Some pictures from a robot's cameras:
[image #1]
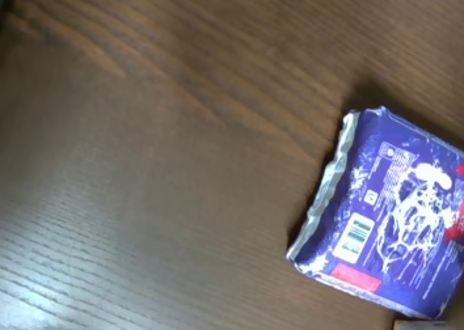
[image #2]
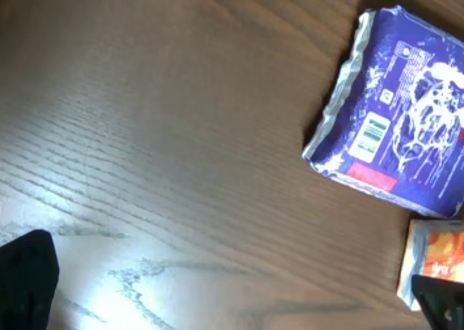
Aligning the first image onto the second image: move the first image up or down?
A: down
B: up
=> B
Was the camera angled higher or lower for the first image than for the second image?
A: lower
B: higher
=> B
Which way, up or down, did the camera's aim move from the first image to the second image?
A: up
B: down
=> B
